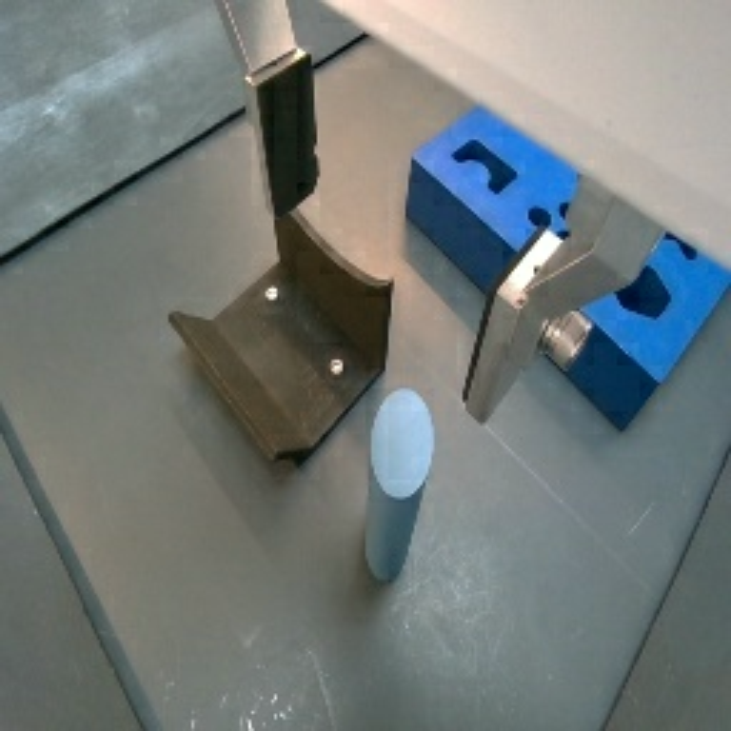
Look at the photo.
How far does the spot at pixel (112, 138) lie from the point of view of this shot? No need to be exact.
Maybe 461 millimeters.
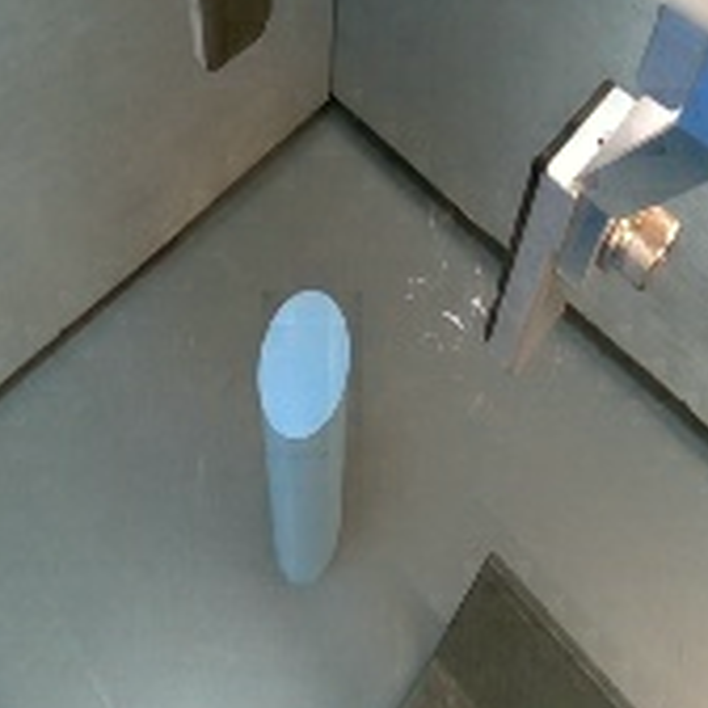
How far does the grey floor at (103, 427) lie from the point of view of this shot? No need to be exact.
Maybe 310 millimeters.
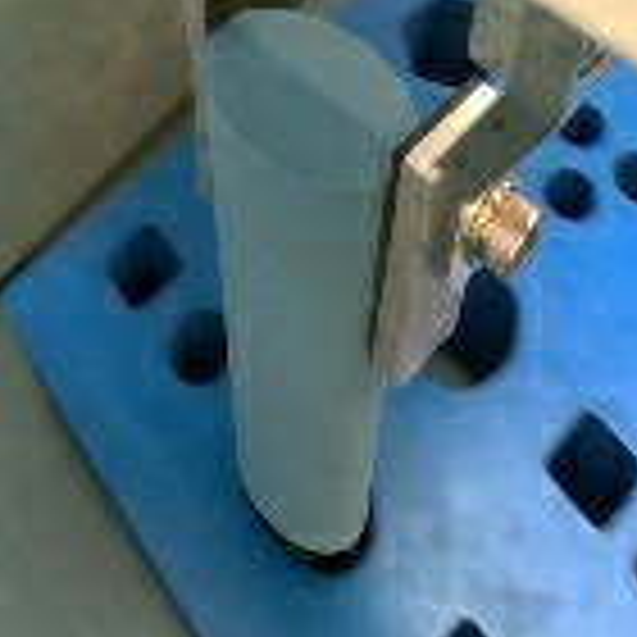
How far does the board at (252, 630) lie from the point of view of this shot? No need to be exact.
Maybe 193 millimeters.
